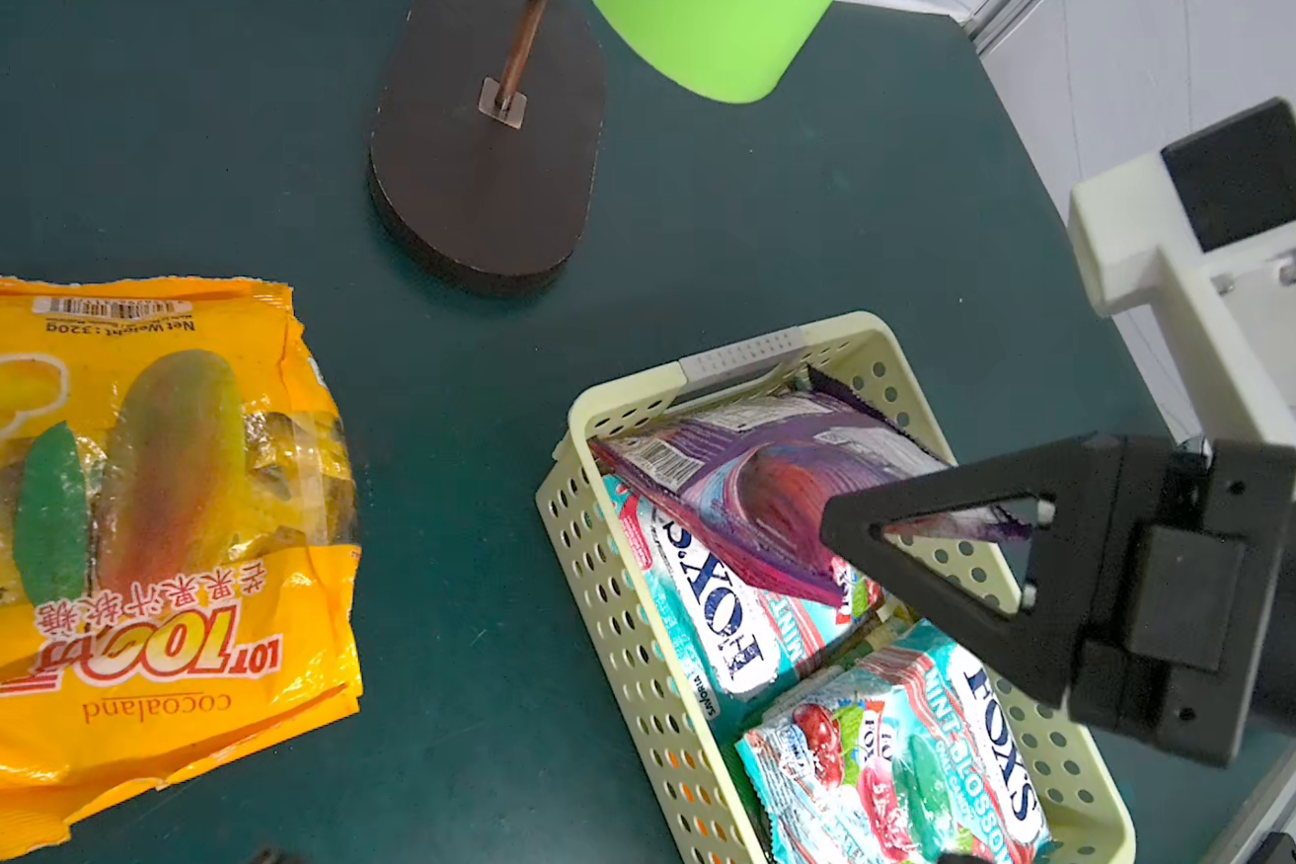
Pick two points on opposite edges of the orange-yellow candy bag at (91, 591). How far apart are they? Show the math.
Real span ≈ 16.3 cm
Edge pixels: (91, 285), (91, 814)
Span in the image = 814 - 285 = 529 px
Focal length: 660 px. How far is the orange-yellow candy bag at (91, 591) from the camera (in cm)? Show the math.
Distance = focal length × real span / span in the image = 660 × 16.3 / 529 = 20.3 cm
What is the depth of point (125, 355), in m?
0.218
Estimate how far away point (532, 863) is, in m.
0.289
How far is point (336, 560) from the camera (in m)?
0.241
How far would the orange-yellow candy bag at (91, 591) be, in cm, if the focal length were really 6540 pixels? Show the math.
Distance = focal length × real span / span in the image = 6540 × 16.3 / 529 = 201.5 cm
